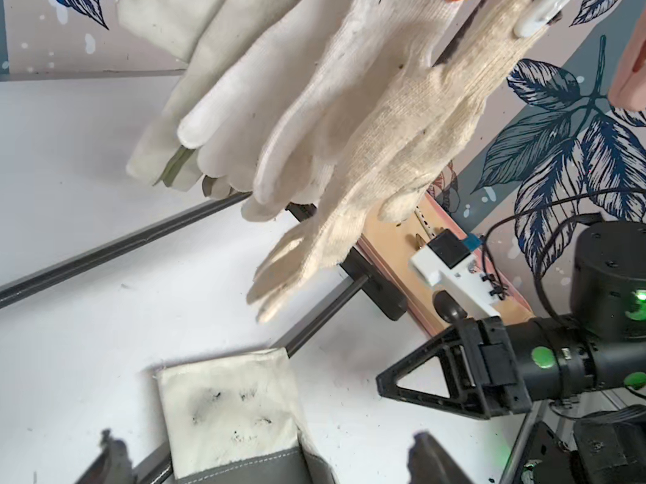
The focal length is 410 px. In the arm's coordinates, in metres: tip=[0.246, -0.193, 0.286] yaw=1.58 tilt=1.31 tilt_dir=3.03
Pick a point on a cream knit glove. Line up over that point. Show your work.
Cream knit glove: at (421, 122)
Going straight down, the gripper lands: below the image
Error right in the image ≈ 0.073 m
Error up in the image ≈ 0.144 m
Image right, in the arm's axes = (cos(yaw), sin(yaw)) = (cos(1.58), sin(1.58)) = (-0.009, 1.000)
Image up, in the arm's axes = (-sin(yaw), cos(yaw)) = (-1.000, -0.009)
Move = error right × image right + error up × image up = 0.073 × (-0.009, 1.000) + 0.144 × (-1.000, -0.009) = (-0.145, 0.072) m
New position = tip + move = (0.246, -0.193) + (-0.145, 0.072) = (0.101, -0.121) m
Distance to move = √((-0.145)² + 0.072²) = 0.162 m
Lined up before moving (within 0.02 m)? 0.162 ≥ 0.02, so no
